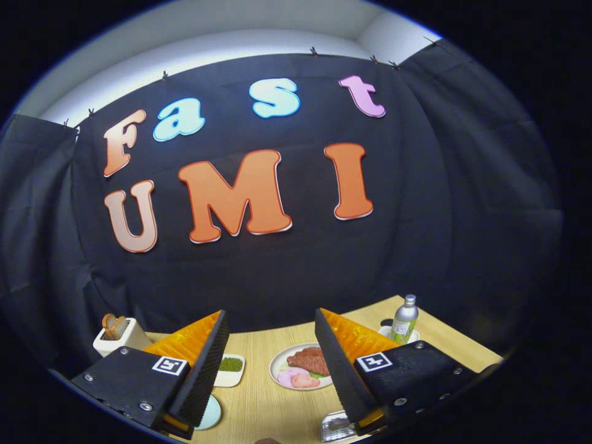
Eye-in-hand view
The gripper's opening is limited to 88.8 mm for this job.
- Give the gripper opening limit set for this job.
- 88.8 mm
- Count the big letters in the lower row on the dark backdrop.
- Three letters
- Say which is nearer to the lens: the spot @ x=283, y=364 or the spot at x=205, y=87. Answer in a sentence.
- The spot @ x=283, y=364 is the nearer one.
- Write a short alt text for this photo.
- A two-jawed gripper reaches over a wooden table set with food and a bottle, in front of a dark curtain with colourful letters.
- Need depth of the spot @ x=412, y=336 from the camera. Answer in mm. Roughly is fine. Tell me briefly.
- Maybe 437 mm.
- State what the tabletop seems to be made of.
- The tabletop seems to be made of light-coloured wood.
